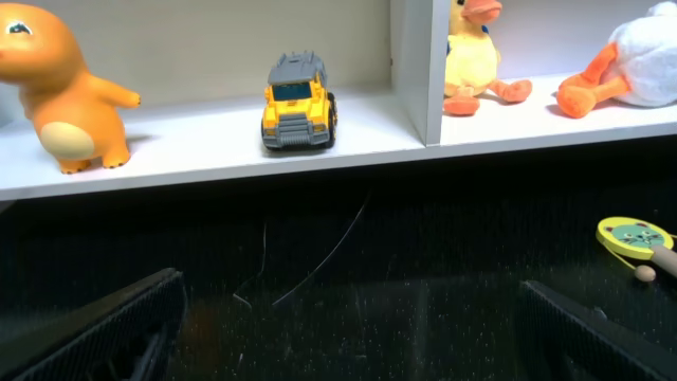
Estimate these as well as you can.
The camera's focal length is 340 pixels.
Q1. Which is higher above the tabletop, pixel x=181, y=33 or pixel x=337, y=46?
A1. Pixel x=181, y=33 is higher.

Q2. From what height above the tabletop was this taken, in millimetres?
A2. The camera is at 230 millimeters.

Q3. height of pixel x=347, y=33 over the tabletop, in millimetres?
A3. Its height is 154 millimeters.

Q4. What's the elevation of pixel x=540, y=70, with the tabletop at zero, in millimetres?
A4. It's 95 millimeters up.

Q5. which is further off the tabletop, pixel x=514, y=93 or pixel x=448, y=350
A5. It's pixel x=514, y=93.

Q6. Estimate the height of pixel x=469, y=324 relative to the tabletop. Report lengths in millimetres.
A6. It's 0 millimeters up.

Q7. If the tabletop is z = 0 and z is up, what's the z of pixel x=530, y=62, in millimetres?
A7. It's 105 millimeters up.

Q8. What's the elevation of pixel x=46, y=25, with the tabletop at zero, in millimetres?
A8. Its height is 215 millimeters.

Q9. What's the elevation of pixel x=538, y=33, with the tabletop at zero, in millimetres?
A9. Its height is 137 millimeters.

